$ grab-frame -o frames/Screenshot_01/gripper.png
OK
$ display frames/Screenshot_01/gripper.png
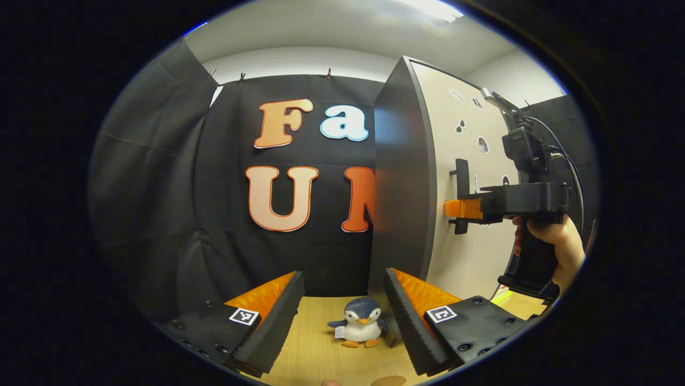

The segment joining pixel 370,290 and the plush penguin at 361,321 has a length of 239 mm.
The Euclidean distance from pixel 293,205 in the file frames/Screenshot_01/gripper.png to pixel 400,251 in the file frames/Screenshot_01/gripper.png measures 495 mm.
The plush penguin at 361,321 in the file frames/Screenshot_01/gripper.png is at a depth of 326 mm.
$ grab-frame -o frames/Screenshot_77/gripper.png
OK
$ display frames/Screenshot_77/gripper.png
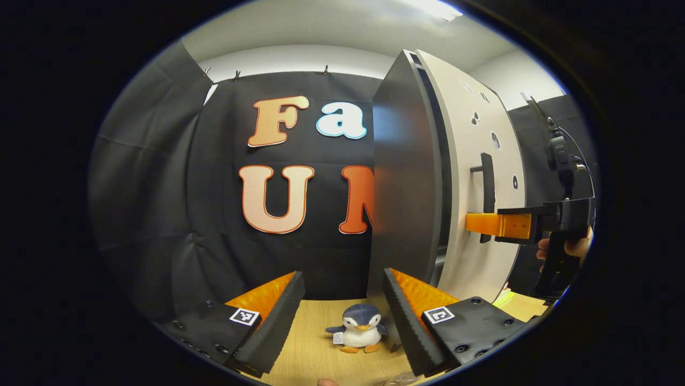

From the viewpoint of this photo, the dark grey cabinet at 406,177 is 351 mm away.
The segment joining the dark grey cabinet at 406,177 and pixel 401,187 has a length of 36 mm.
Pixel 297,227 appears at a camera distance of 651 mm.
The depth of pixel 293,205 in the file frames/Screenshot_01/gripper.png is 711 mm.
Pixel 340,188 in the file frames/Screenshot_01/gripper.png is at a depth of 724 mm.
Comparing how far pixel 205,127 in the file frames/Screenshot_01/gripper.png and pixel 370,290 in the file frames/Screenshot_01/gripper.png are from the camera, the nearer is pixel 370,290 in the file frames/Screenshot_01/gripper.png.
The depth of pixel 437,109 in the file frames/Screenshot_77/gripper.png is 229 mm.
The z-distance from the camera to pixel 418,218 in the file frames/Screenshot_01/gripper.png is 313 mm.
